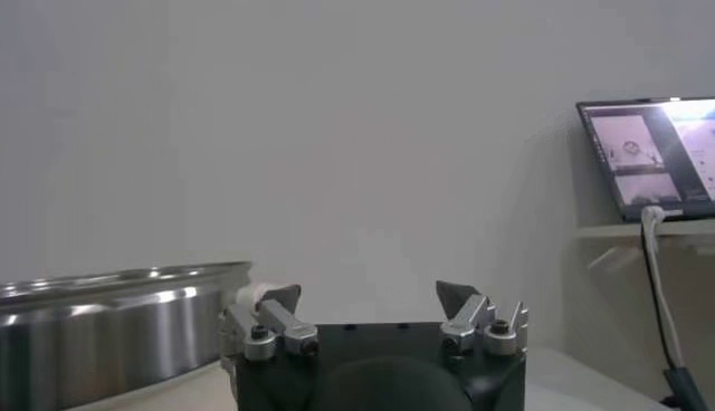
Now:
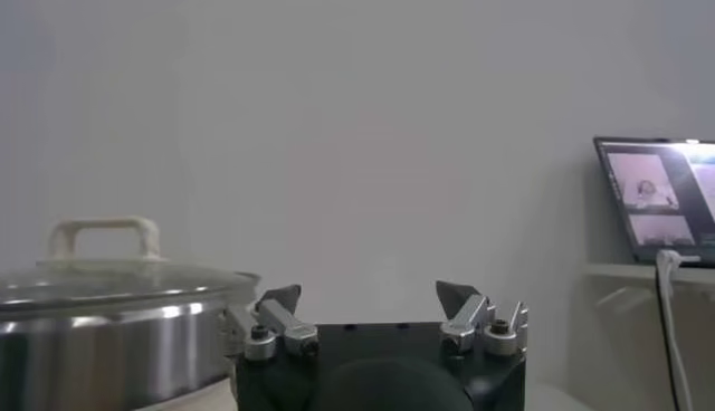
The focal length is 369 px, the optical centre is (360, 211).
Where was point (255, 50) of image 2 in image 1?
[233, 42]
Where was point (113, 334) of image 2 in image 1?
[111, 320]
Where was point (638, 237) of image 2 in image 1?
[624, 197]
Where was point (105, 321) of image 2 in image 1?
[103, 308]
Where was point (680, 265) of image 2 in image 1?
[664, 219]
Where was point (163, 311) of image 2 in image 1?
[159, 296]
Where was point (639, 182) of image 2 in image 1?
[623, 144]
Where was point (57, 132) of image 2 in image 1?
[43, 139]
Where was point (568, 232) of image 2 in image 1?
[556, 199]
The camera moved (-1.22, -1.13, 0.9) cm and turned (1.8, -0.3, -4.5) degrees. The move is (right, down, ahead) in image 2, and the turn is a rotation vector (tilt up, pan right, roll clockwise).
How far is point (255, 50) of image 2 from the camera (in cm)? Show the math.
In image 1: (233, 42)
Lens distortion: small
Corrected for the turn = (233, 42) rotated by (-1.8, 0.3, 4.5) degrees = (250, 47)
Shift in x = 250 - 255 = -5 px, too small to triangulate
Estimated depth: about 69.0 cm
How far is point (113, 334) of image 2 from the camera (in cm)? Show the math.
In image 1: (111, 320)
Lens distortion: small
Corrected for the turn = (111, 320) rotated by (-1.8, 0.3, 4.5) degrees = (103, 312)
Shift in y = 312 - 334 = -22 px
Pixels from centre = 312 - 211 = 101 px
Depth = (focal length * move down - pixels from centre * move ahead) / shift = (369 * (-1.13) - 101 * 0.9) / (-22) = (-416.97 - 90.9) / (-22) = -507.87 / (-22) = 23.1 cm
